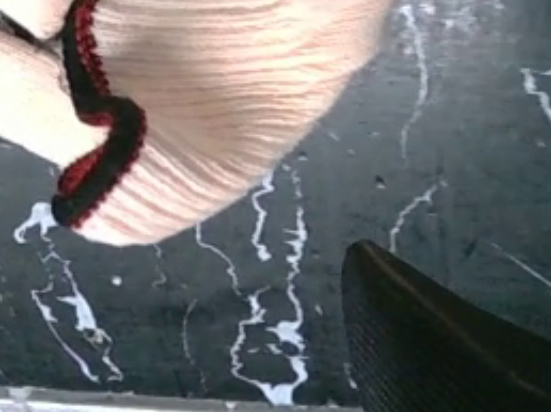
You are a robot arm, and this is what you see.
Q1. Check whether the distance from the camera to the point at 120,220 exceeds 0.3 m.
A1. Nope.

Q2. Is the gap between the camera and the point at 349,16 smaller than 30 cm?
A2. Yep.

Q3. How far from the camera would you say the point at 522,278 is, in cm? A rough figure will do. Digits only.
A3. 23

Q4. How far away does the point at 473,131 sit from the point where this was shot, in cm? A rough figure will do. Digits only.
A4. 21

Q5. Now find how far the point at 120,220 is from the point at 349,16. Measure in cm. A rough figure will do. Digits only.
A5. 6

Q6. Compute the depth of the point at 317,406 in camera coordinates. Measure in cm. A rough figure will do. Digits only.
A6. 28

